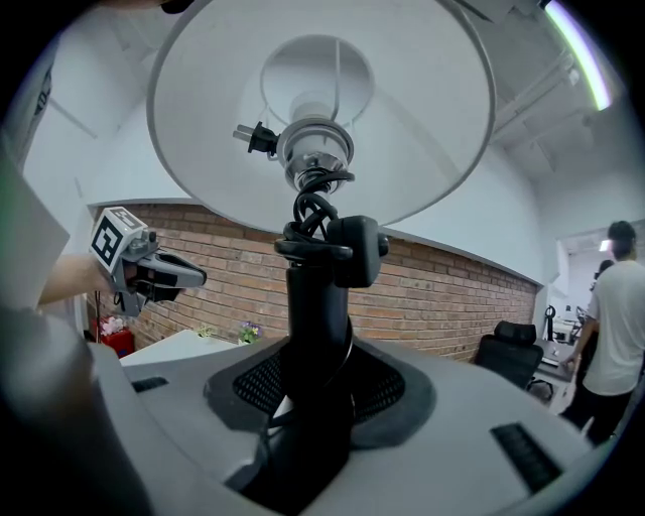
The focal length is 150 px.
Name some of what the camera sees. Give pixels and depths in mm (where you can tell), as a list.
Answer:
- shade (323, 101)
- black stem (313, 332): 83 mm

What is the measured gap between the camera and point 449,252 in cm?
82.1

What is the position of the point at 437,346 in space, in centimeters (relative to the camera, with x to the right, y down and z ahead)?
(75.2, 56.3, 76.5)

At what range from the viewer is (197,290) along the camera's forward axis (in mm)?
667

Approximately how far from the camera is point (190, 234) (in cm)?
68.8

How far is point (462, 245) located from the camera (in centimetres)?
68.3

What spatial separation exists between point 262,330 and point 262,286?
217mm

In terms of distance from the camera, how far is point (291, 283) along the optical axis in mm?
83

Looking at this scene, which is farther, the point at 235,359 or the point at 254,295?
the point at 254,295

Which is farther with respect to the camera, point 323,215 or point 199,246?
point 199,246

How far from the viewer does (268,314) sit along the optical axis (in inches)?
27.37

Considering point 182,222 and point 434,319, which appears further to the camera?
point 434,319

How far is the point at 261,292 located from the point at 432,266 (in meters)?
0.98

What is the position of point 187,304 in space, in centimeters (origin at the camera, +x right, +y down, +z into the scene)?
(-73.3, 24.8, 65.3)

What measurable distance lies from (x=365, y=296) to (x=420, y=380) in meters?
0.74

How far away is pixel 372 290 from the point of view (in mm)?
754

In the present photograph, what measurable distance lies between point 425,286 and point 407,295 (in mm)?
140

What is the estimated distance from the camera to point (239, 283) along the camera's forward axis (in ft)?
2.28
